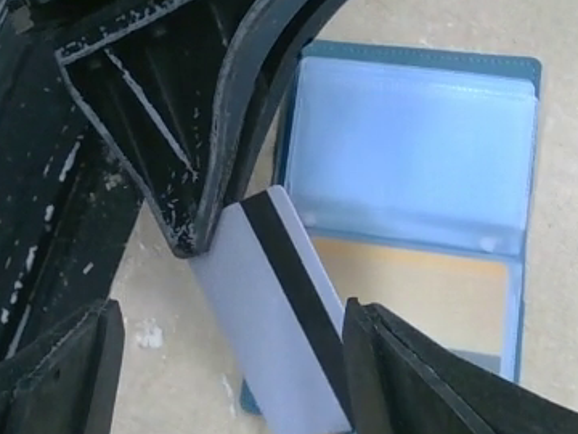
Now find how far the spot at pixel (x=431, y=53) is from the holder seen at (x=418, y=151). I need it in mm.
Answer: About 46 millimetres, straight-line.
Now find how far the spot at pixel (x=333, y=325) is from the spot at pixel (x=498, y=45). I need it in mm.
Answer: About 155 millimetres, straight-line.
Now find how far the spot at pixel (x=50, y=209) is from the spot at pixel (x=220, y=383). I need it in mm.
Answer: About 104 millimetres, straight-line.
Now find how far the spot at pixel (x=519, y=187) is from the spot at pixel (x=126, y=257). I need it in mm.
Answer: About 164 millimetres, straight-line.
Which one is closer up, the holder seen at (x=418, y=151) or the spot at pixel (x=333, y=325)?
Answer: The spot at pixel (x=333, y=325) is closest.
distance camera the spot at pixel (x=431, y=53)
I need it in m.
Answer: Its depth is about 0.300 metres.
